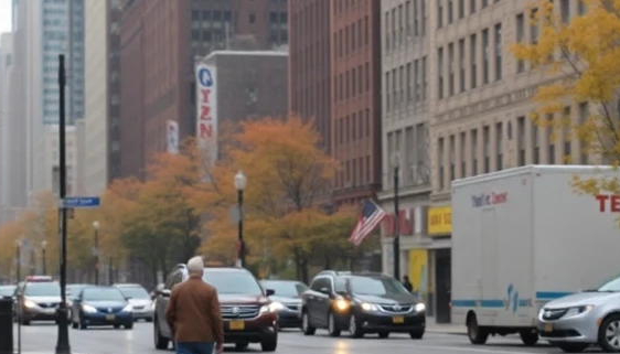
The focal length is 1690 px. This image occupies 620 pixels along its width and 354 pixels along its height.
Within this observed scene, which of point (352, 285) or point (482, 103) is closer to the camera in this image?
point (352, 285)

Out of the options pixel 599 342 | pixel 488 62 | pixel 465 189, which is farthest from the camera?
pixel 488 62

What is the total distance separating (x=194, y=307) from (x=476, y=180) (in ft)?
70.5

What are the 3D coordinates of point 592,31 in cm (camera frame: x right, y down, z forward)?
(738, -380, 4464)

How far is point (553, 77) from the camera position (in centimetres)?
6808

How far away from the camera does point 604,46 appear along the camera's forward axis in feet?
148

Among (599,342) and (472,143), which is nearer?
(599,342)

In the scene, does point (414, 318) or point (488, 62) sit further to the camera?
point (488, 62)

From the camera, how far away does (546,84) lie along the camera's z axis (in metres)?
68.5

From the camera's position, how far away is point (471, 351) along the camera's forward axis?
3582cm

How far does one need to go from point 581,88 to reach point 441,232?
35747 mm

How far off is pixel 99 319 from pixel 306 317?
354 inches

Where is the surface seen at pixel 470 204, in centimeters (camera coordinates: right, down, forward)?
(369, 64, 3923)

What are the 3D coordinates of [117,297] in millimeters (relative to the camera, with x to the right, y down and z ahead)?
(-6480, 4050, 56809)

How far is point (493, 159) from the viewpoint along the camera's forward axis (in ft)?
249

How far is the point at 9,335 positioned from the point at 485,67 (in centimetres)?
4967

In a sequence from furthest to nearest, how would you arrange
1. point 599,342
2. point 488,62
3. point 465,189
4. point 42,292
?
point 488,62
point 42,292
point 465,189
point 599,342

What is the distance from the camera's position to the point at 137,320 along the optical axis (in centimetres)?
6860

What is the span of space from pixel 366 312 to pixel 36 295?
70.6 feet

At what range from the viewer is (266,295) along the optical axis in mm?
37727

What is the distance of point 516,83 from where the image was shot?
239ft

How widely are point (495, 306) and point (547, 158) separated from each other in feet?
104

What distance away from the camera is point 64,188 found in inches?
1440
